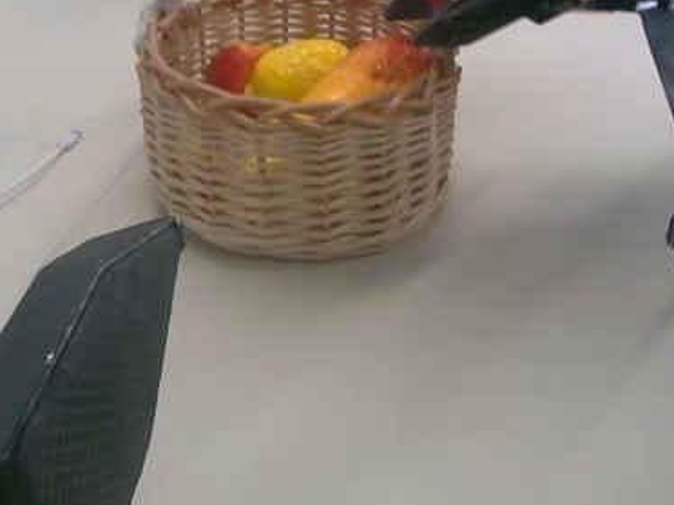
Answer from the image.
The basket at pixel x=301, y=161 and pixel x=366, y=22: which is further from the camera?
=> pixel x=366, y=22
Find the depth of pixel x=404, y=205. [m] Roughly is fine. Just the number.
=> 0.40
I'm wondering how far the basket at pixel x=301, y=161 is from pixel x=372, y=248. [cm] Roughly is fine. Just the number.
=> 8
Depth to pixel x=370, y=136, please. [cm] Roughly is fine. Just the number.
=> 36
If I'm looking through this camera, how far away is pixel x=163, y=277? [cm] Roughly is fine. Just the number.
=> 9
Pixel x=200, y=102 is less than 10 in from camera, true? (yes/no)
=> No.
